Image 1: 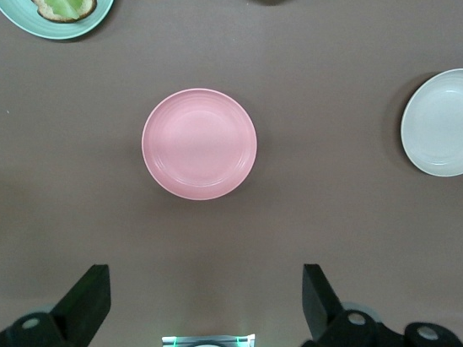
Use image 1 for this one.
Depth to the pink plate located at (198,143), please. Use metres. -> 0.584 meters
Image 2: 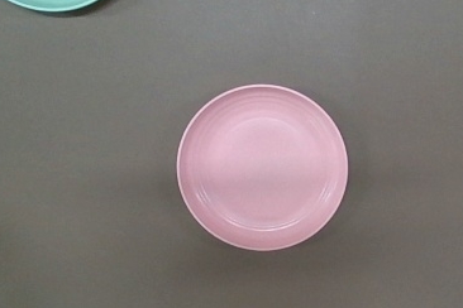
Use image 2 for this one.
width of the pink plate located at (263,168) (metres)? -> 0.198 meters
